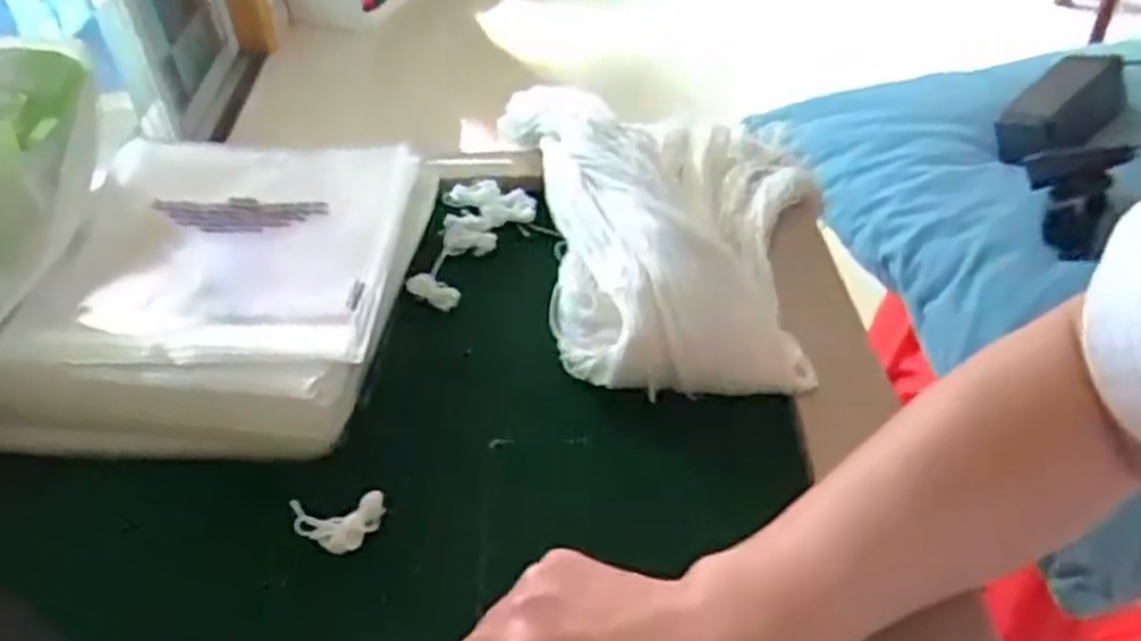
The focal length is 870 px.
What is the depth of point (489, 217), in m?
0.578
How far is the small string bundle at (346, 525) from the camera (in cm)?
40.6
